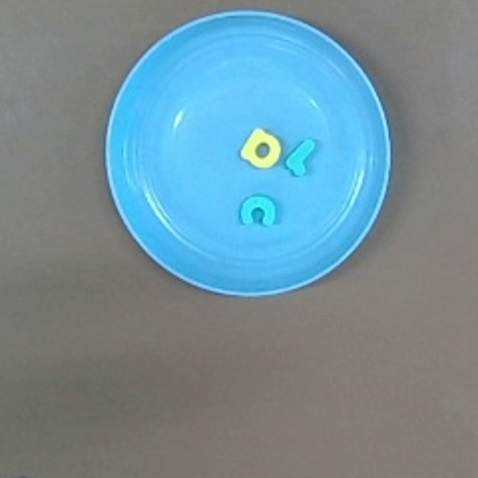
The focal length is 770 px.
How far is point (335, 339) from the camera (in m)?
0.575
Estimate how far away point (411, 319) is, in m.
0.571
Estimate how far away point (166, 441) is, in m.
0.589
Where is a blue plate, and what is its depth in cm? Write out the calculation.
Pixel: (170, 196)
Endpoints: (106, 153), (391, 153)
Apparent span = 391 - 106 = 285 px
Real span ≈ 19.8 cm
Depth = focal length * real span / apparent span = 770 * 19.8 / 285 = 53.5 cm
